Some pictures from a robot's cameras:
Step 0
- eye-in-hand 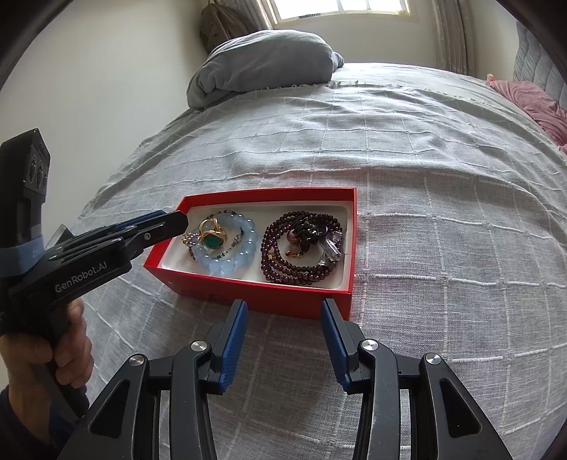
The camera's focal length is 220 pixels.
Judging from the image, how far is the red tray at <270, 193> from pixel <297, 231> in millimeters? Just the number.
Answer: 50
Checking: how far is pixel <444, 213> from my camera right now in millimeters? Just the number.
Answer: 186
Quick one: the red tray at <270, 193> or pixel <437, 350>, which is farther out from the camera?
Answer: red tray at <270, 193>
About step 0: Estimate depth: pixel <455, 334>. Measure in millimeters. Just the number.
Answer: 122
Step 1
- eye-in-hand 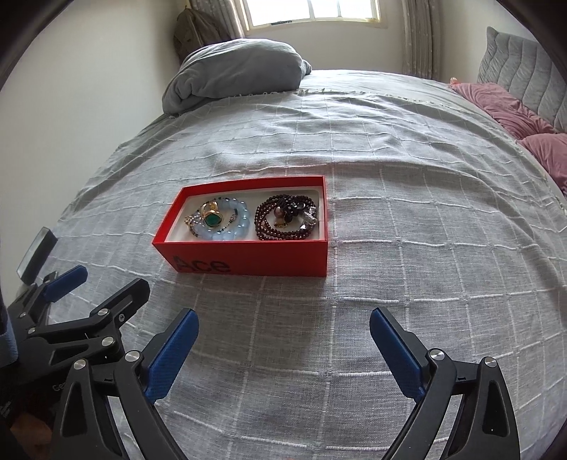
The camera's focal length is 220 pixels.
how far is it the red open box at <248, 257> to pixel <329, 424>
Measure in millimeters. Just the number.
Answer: 167
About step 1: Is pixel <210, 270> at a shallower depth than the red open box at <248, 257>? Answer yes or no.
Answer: No.
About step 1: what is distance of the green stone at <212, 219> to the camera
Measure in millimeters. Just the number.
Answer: 223
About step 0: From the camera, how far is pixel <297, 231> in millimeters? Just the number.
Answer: 164
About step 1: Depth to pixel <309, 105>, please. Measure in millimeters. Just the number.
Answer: 524
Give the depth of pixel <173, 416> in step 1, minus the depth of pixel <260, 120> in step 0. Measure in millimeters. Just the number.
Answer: -315
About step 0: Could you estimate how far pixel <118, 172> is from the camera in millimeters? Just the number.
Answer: 568
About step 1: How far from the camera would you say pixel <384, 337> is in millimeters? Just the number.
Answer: 90
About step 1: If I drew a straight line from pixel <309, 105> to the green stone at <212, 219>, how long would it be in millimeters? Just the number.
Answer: 505
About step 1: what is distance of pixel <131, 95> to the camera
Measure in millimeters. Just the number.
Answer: 1052
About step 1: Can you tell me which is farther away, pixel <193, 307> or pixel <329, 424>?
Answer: pixel <193, 307>
